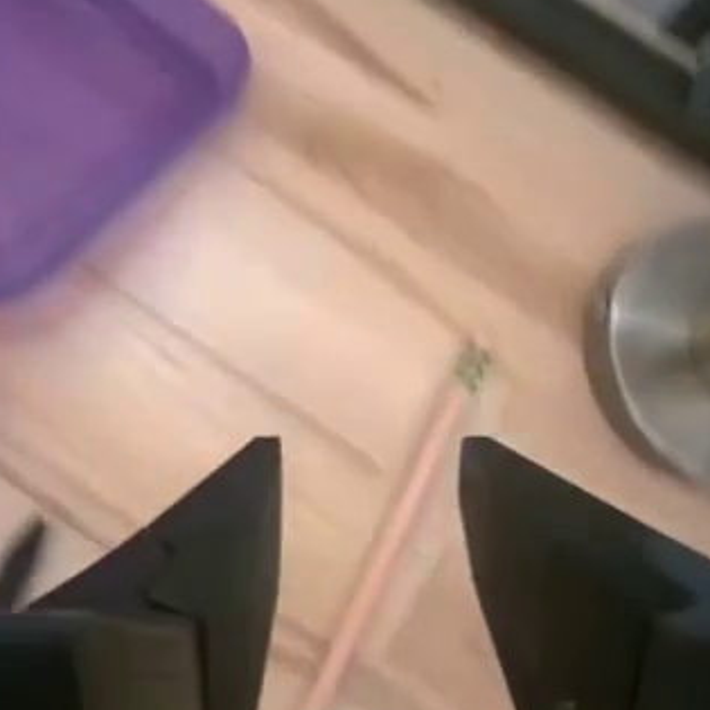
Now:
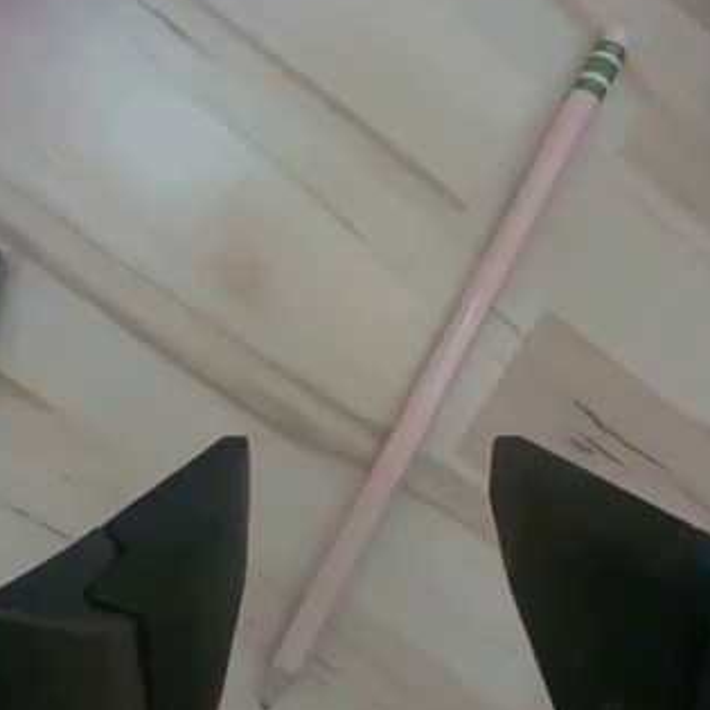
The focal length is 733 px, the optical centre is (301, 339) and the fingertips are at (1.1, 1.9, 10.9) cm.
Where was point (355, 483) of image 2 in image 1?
[307, 685]
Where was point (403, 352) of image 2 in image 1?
[338, 581]
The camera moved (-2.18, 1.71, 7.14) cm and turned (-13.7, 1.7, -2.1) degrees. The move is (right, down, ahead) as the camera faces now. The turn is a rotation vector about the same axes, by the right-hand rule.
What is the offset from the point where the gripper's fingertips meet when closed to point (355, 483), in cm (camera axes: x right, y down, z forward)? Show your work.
Same point in image 1: (307, 685)
Lens distortion: small
Without the rotation = (307, 685) rotated by (13.7, -1.7, 2.1) degrees = (277, 489)
Shift in x = 277 - 355 = -78 px
Pixels from centre = 277 - 301 = -24 px
Depth = (focal length · move right - pixels from centre · move ahead) / shift = (733 · (-2.18) - (-24) · 7.14) / (-78) = (-1597.94 - (-171.36)) / (-78) = -1426.58 / (-78) = 18.3 cm
Right of the camera = (x - centre x) · depth / focal length = (355 - 301) · 18.3 / 733 = 1.3 cm
Down from the camera = (y - centre y) · depth / focal length = (483 - 339) · 18.3 / 733 = 3.6 cm
Offset = (right, down, depth) - fingertips = (1.3, 3.6, 18.3) - (1.1, 1.9, 10.9) = (0.2, 1.7, 7.4) cm
Between the fingers? no
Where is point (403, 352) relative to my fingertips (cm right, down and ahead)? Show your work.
Same point in image 1: (338, 581)
Lens distortion: small
Without the rotation = (338, 581) rotated by (13.7, -1.7, 2.1) degrees = (310, 398)
Shift in x = 310 - 403 = -93 px
Pixels from centre = 310 - 301 = 9 px
Depth = (focal length · move right - pixels from centre · move ahead) / shift = (733 · (-2.18) - 9 · 7.14) / (-93) = (-1597.94 - 64.26) / (-93) = -1662.2 / (-93) = 17.9 cm
Right of the camera = (x - centre x) · depth / focal length = (403 - 301) · 17.9 / 733 = 2.5 cm
Down from the camera = (y - centre y) · depth / focal length = (352 - 339) · 17.9 / 733 = 0.3 cm
Offset = (right, down, depth) - fingertips = (2.5, 0.3, 17.9) - (1.1, 1.9, 10.9) = (1.4, -1.6, 7.0) cm
Between the fingers? no
